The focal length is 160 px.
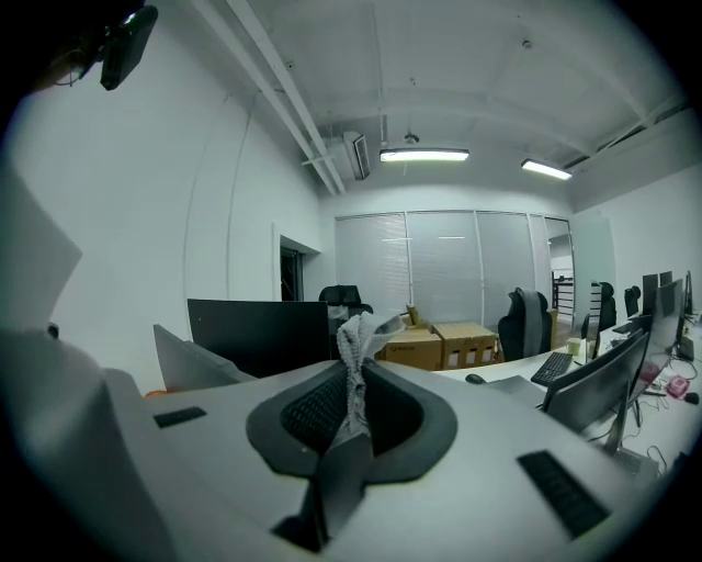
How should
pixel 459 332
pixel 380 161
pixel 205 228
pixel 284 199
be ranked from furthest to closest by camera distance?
pixel 380 161 → pixel 459 332 → pixel 284 199 → pixel 205 228

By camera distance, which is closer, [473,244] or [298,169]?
[298,169]

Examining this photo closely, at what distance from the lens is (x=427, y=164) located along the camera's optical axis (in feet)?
8.114

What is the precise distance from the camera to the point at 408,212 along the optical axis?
2.534 m

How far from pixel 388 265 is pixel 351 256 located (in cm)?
62.0

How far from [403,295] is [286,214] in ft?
6.543

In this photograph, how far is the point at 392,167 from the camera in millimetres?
2587

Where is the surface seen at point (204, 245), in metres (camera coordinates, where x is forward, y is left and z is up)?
(0.810, 0.931, 0.214)

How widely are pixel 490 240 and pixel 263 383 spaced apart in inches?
127.78

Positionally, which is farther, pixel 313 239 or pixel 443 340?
pixel 313 239

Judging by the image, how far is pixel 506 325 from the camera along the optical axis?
834mm

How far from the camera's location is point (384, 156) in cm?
179.6

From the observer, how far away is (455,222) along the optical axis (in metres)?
2.391

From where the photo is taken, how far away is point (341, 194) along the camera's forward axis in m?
2.735

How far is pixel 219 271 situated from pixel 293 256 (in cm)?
159.0

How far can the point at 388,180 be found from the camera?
8.524 feet

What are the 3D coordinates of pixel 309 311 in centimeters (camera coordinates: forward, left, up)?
(43.3, 12.2, -8.4)

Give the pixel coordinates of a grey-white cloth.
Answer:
(353, 335)
